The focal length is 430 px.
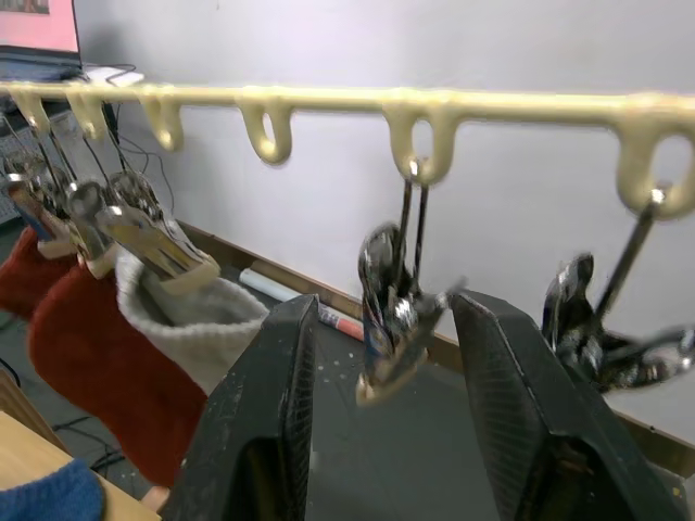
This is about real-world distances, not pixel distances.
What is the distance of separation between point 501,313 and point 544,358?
0.046 ft

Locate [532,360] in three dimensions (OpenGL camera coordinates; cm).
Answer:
(3.0, -1.7, -6.9)

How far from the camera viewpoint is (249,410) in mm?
63

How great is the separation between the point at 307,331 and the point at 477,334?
0.035m

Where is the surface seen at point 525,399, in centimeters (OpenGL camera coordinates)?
(2.7, -2.1, -6.4)

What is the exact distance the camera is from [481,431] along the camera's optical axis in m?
0.083

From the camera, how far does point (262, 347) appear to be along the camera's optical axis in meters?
0.075

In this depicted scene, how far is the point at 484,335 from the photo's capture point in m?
0.082

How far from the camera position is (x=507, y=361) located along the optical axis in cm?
7.0

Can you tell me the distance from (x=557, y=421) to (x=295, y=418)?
0.127 feet

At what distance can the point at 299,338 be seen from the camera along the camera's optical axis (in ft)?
0.252

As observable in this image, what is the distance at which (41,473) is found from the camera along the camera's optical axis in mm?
265

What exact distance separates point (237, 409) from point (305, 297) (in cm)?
3.8

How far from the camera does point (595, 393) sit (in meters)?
0.065

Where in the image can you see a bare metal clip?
[392,316]
